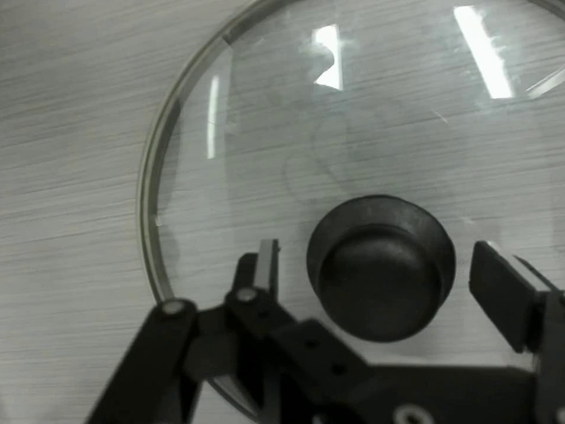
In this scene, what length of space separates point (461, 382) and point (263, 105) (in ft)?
0.506

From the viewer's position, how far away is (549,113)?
0.180m

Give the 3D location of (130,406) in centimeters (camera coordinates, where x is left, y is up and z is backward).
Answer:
(2.9, -3.7, -8.3)

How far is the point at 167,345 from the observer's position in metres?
0.099

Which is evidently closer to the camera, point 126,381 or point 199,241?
point 126,381

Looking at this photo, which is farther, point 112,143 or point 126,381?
point 112,143

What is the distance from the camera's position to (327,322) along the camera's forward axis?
0.231 metres

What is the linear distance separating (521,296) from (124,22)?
0.209 meters

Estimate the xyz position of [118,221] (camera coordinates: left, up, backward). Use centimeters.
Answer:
(9.3, -0.5, -24.6)

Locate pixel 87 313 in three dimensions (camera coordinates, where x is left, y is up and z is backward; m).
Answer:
(0.120, -0.063, -0.270)

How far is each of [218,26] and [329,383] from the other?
0.568 ft

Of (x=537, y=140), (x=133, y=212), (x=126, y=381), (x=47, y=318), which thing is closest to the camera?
(x=126, y=381)

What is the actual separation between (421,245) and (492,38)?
0.313 feet

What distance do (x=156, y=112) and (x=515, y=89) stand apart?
16.3 centimetres

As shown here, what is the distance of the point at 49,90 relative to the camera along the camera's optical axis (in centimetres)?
23.4

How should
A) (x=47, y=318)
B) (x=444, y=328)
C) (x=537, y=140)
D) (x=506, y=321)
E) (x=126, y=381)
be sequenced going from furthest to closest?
1. (x=47, y=318)
2. (x=444, y=328)
3. (x=537, y=140)
4. (x=506, y=321)
5. (x=126, y=381)

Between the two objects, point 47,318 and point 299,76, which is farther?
point 47,318

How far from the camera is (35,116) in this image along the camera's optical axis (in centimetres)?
24.0

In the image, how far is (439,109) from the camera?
19.0 cm

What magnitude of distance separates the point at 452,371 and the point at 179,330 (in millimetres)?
64

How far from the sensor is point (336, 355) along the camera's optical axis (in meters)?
0.090

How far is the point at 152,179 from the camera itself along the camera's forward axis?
22.2cm

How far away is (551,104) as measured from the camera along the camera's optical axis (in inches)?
7.04
